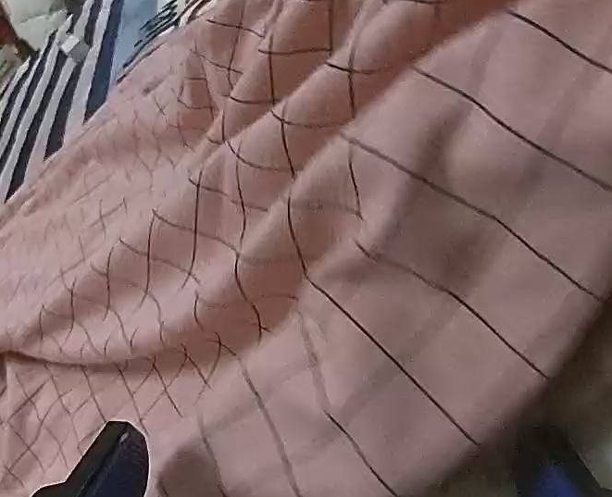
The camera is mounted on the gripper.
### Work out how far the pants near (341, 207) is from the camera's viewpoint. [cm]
11.0cm

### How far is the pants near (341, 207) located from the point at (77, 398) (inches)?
6.3in

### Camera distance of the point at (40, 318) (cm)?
23.1cm

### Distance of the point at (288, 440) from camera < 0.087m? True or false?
false

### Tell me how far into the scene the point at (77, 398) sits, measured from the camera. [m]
0.213m

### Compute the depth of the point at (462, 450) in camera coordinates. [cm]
9.6cm

